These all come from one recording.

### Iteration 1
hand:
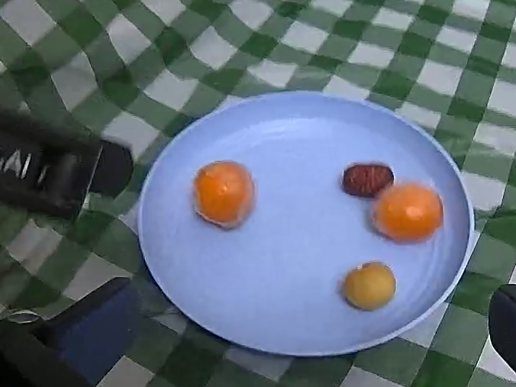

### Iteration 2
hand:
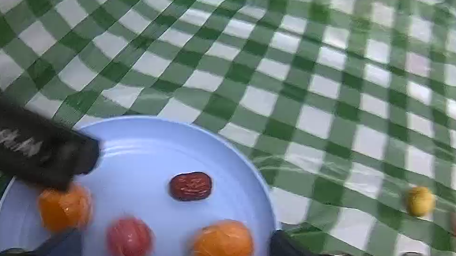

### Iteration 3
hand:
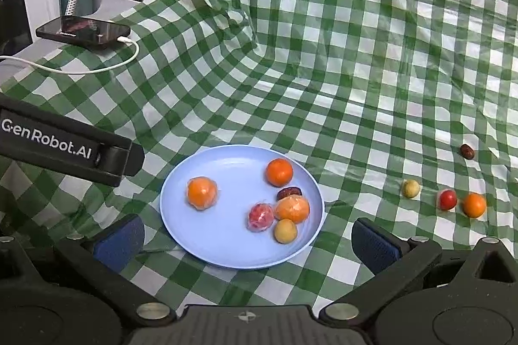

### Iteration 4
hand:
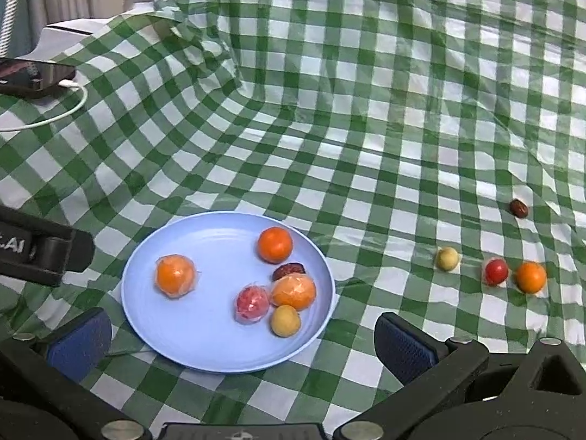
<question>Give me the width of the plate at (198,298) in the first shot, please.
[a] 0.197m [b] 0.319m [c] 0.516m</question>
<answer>[a]</answer>
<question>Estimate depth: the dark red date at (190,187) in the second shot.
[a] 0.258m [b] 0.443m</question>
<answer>[a]</answer>
